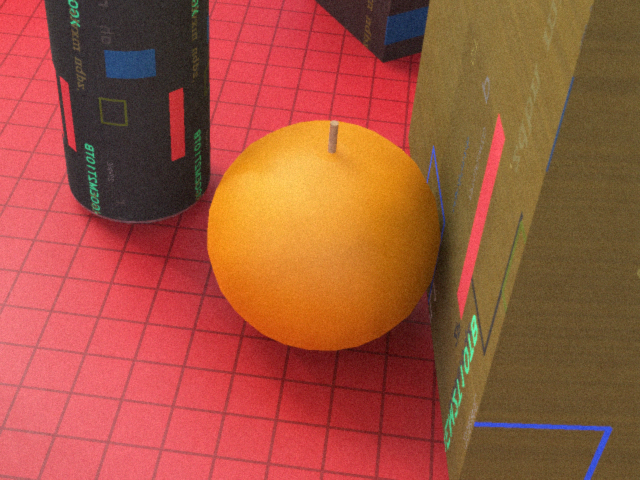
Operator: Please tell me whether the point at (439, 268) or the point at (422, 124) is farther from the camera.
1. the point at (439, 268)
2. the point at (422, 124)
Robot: 2
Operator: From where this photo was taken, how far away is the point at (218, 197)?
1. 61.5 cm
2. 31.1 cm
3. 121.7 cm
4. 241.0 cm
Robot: 2
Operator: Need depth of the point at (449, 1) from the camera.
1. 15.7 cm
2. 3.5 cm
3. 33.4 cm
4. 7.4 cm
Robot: 3
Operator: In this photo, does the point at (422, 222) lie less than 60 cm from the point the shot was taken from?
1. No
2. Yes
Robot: 2
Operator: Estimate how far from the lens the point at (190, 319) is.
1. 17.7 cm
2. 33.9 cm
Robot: 2
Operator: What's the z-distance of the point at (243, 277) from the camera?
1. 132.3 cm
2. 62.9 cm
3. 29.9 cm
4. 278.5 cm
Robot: 3
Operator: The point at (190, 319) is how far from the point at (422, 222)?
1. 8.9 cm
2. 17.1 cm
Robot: 1
